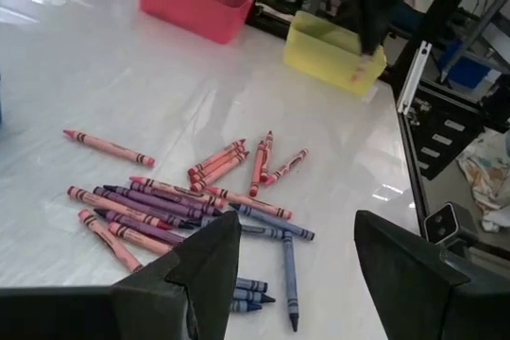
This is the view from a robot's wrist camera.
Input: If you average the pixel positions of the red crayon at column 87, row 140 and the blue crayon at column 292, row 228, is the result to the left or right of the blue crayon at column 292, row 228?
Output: left
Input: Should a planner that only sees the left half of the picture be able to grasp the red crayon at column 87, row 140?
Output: yes
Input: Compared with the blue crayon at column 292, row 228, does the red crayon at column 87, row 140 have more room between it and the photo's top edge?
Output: no
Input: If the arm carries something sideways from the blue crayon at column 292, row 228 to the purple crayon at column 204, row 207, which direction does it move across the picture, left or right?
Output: left
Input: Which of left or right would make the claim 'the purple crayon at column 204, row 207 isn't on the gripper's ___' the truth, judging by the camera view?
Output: right
